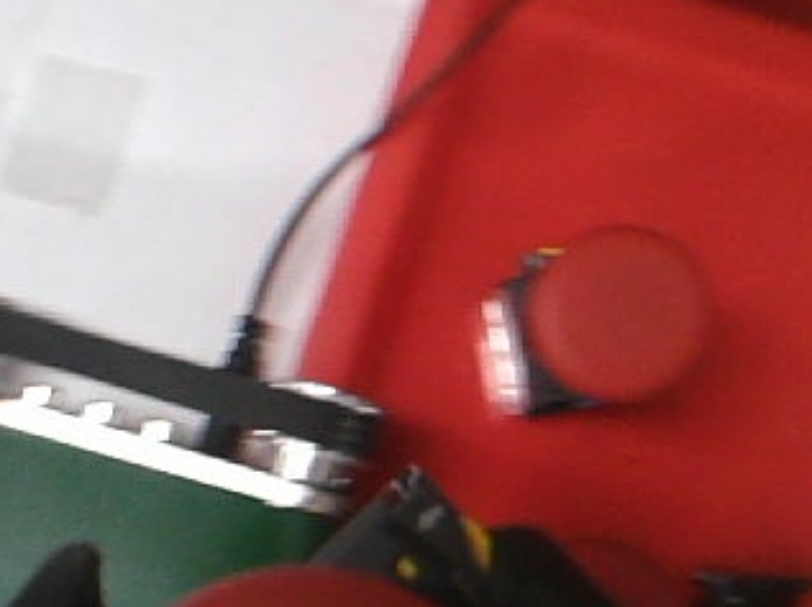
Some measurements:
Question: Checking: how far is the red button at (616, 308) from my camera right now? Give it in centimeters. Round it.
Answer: 26 cm

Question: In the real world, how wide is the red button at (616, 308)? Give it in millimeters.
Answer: 38 mm

